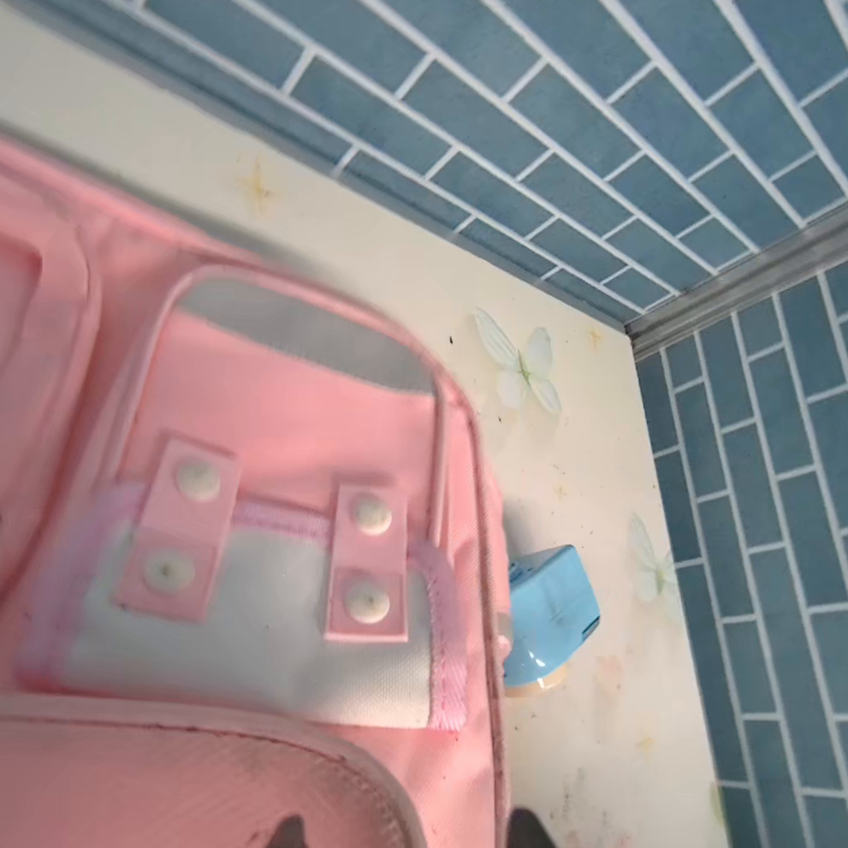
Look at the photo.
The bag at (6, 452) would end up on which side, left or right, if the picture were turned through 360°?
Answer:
Left
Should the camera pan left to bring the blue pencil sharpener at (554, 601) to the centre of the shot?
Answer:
No
